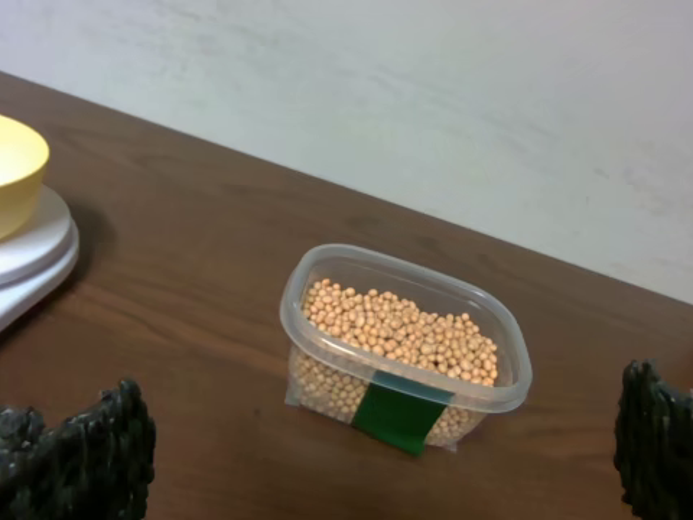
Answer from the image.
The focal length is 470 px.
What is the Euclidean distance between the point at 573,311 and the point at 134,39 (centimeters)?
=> 60.4 centimetres
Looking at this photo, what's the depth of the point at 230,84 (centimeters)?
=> 57.7 centimetres
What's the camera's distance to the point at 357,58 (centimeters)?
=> 54.9 centimetres
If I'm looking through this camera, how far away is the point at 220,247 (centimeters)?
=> 42.5 centimetres
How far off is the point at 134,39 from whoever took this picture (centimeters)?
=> 56.3 centimetres
